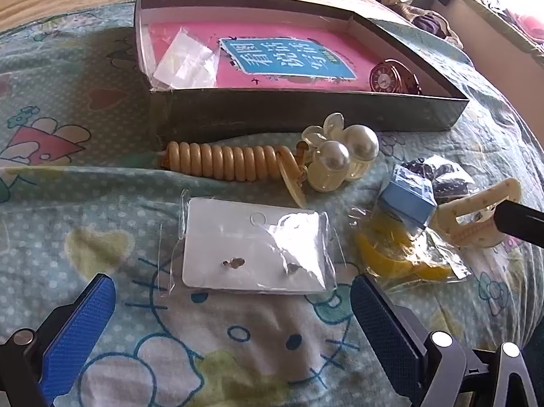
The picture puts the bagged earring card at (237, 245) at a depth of 12.0 cm.
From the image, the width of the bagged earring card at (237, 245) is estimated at 3.8 cm.
